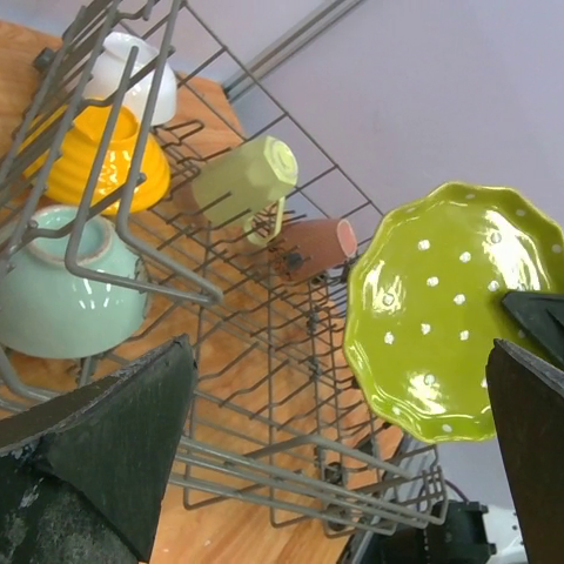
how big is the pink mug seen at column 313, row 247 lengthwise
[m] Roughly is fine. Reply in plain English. Taking its longest dimension, the pink mug seen at column 313, row 247 measures about 0.11 m.
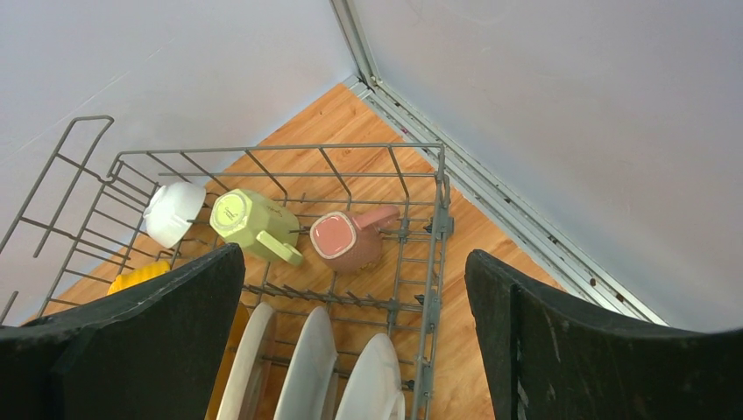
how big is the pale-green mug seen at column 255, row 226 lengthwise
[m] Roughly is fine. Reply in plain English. Taking its longest dimension, the pale-green mug seen at column 255, row 226 measures about 0.12 m.
